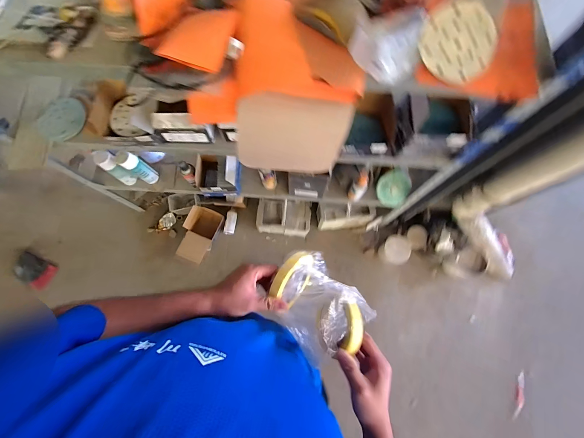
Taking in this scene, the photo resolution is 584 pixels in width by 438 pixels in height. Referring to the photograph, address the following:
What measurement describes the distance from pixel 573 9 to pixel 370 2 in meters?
0.480

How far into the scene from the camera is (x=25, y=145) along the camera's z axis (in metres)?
0.860

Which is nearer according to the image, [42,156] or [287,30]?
[287,30]

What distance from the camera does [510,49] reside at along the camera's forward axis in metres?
0.559

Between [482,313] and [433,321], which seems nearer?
[433,321]

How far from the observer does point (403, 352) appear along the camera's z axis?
4.575 feet

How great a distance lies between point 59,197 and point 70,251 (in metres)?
0.349

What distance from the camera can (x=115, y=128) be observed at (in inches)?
31.96

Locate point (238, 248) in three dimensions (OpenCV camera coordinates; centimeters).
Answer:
(-31.7, 17.7, 154.8)

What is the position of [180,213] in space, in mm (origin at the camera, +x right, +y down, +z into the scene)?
(-680, -35, 1586)

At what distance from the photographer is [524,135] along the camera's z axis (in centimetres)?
70.4

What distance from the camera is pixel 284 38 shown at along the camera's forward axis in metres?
0.483

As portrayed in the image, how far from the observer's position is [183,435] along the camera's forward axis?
0.578 ft

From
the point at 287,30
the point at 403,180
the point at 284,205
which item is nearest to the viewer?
the point at 287,30

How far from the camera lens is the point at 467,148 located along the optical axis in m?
0.736

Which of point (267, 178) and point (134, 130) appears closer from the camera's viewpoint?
point (134, 130)

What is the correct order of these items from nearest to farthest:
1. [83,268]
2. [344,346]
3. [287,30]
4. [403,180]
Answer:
[344,346] → [287,30] → [403,180] → [83,268]

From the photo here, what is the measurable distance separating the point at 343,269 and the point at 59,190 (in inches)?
71.98

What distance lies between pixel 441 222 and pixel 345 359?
1.395 metres

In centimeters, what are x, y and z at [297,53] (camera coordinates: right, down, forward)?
(1.1, -30.9, 48.2)

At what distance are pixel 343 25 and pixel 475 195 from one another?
92.4cm

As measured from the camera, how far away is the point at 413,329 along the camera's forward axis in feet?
4.597

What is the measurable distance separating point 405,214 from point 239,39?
1183 mm
